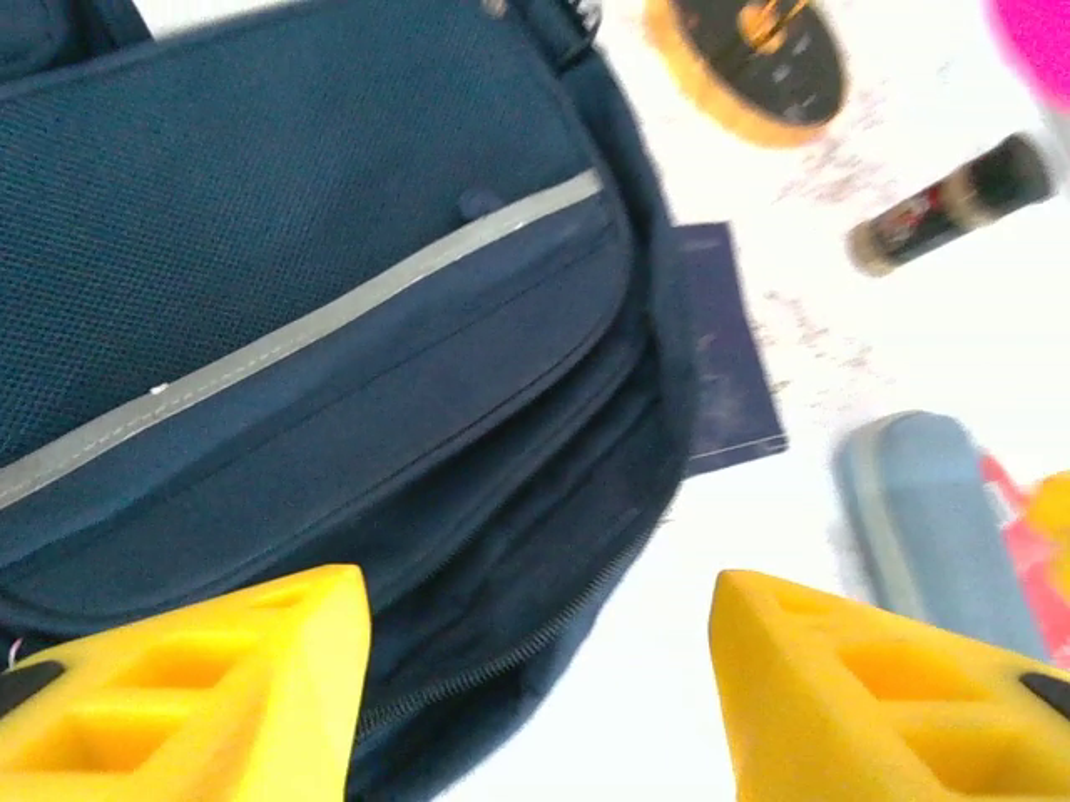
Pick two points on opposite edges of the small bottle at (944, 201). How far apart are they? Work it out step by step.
Physical size ≈ 3.3 cm
Edges: (936, 183), (960, 235)
Size in pixels = √((960 − 936)² + (235 − 183)²) = 57 px
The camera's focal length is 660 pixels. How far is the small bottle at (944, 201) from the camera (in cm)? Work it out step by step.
Distance = focal length × physical size ÷ size in pixels = 660 × 3.3 ÷ 57 = 38.2 cm
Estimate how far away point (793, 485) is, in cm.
35.6
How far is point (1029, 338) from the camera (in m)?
0.496
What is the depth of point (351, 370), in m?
0.207
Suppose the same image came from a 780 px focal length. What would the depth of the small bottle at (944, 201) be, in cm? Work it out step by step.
Distance = focal length × physical size ÷ size in pixels = 780 × 3.3 ÷ 57 = 45.2 cm
